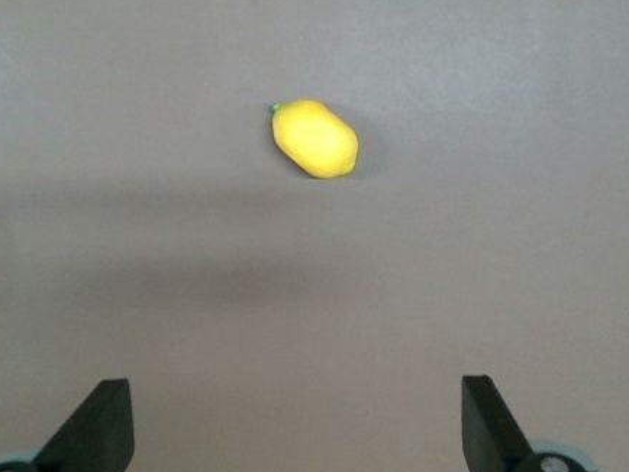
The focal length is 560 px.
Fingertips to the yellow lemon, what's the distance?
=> 13.4 in
